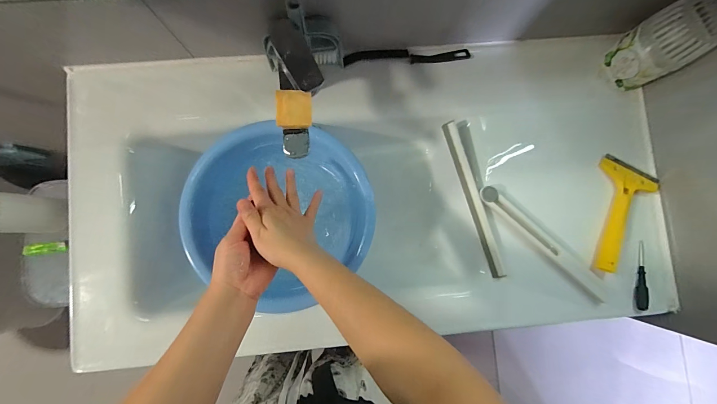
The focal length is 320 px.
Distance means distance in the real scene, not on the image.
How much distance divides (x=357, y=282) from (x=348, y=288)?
1.3cm

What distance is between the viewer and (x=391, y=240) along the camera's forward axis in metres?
0.697

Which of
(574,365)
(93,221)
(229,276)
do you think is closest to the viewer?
(229,276)

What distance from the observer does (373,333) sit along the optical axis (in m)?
0.335

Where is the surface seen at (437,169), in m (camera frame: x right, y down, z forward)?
(0.167, -0.068, 0.666)

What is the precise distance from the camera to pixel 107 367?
51.5 cm

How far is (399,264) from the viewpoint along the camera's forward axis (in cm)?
67.4

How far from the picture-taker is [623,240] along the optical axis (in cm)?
56.1

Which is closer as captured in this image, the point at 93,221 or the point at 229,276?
the point at 229,276

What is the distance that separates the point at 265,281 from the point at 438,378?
0.766 feet

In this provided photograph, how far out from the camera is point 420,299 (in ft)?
2.053

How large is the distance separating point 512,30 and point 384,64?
0.223 meters

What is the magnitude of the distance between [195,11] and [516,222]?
2.188ft

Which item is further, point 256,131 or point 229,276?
point 256,131

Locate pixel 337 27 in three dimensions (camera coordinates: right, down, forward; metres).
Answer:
(-0.033, -0.278, 0.503)

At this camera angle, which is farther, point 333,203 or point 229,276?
point 333,203

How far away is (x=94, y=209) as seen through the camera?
0.529m

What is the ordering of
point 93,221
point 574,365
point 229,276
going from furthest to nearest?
point 574,365, point 93,221, point 229,276

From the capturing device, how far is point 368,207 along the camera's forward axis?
54.5 centimetres

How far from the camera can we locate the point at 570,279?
0.545 m

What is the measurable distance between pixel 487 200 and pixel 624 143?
0.917ft

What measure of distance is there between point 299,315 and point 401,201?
32.2 cm

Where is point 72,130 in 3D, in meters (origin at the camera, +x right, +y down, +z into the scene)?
(-0.470, -0.118, 0.520)
